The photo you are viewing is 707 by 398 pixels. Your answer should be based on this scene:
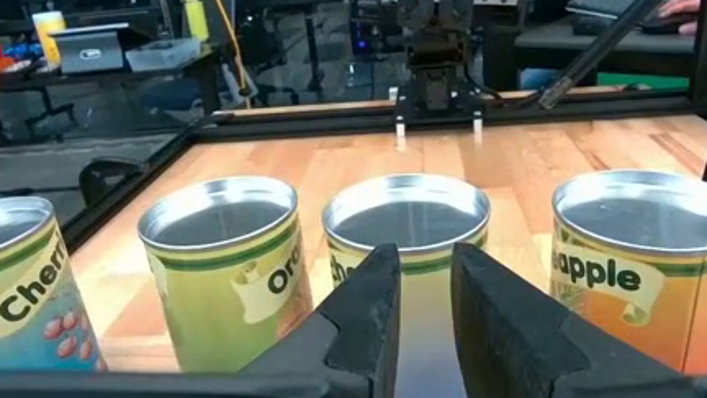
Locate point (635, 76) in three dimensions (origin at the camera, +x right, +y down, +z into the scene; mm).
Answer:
(485, -211, 878)

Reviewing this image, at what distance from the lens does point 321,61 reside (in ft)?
12.266

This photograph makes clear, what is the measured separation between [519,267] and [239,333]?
26.5cm

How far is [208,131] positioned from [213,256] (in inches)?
24.66

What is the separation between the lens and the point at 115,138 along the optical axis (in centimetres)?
386.4

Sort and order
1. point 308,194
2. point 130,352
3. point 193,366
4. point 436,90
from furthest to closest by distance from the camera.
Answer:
point 436,90, point 308,194, point 130,352, point 193,366

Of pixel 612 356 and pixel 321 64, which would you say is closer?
pixel 612 356

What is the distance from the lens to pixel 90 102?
12.662 feet

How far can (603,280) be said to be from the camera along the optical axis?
0.190 metres

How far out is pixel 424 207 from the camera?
0.755ft

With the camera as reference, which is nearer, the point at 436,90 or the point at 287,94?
the point at 436,90

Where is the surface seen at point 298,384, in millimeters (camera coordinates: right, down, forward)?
(-4, 12, 36)

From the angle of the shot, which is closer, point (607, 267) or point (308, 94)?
point (607, 267)

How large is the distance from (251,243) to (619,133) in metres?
0.596

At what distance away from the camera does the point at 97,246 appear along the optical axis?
52.7 cm

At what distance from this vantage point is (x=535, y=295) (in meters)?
0.080

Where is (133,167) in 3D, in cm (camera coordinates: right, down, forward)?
(-26.5, -3.8, 64.8)

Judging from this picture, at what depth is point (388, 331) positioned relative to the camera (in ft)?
0.244

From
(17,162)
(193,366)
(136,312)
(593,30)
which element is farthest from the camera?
(17,162)

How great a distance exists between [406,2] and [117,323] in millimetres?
396

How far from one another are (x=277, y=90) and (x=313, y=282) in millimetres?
3496

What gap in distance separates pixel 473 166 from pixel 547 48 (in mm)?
465

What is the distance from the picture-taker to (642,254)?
17.8 cm
